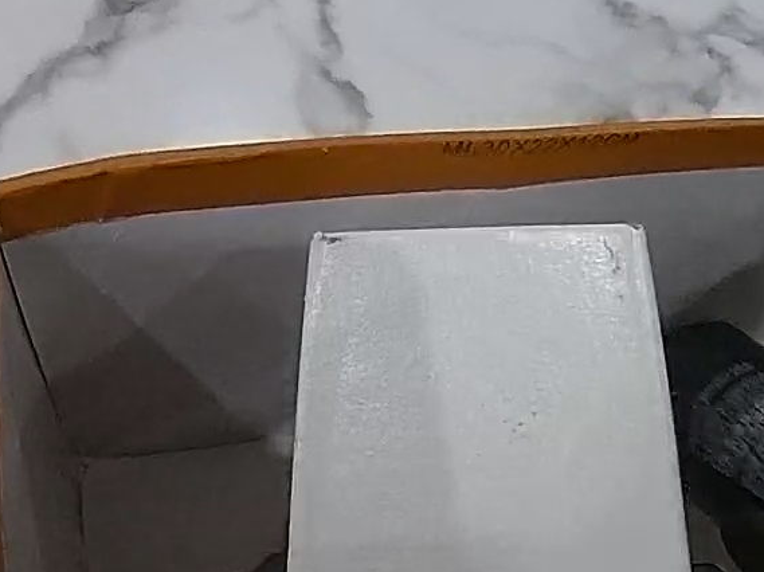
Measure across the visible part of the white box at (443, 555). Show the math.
Physical size ≈ 5.5 cm
Opposite edges: (288, 567), (687, 537)
Size in the image = sqrt((687 - 288)^2 + (567 - 537)^2) = 400 px
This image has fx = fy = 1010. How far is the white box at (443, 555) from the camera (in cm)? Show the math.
Distance = focal length * physical size / size in the image = 1010 * 5.5 / 400 = 13.9 cm
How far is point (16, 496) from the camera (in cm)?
15.5
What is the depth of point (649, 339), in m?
0.153
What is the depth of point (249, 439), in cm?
25.5
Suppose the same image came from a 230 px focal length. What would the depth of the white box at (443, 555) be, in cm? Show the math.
Distance = focal length * physical size / size in the image = 230 * 5.5 / 400 = 3.2 cm
